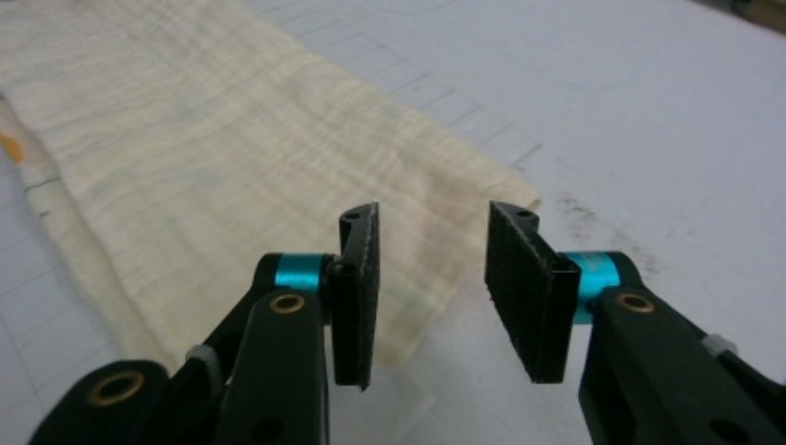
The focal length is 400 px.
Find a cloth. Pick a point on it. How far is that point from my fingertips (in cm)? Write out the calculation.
Where the fingertips would meet: at (424, 245), depth ≈ 11.2 cm
Cloth: at (206, 141), depth ≈ 18.4 cm
Ahead = object depth - fingertip depth = 18.4 - 11.2 = 7.2 cm
Right of the fingertips ≈ -9.4 cm
Down from the fingertips ≈ -4.3 cm
Total distance = √(ahead² + right² + down²) = √(7.2² + (-9.4)² + (-4.3)²) = 12.6 cm
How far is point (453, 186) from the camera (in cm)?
17.6
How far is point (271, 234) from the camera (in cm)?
15.6
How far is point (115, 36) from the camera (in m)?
0.232
